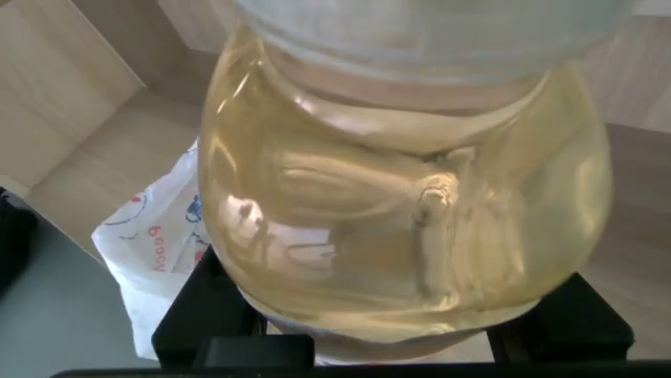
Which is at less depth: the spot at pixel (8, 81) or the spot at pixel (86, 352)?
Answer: spot at pixel (8, 81)
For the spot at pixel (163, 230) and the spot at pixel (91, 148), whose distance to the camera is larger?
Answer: spot at pixel (91, 148)
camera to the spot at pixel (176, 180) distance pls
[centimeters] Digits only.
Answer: 46.5
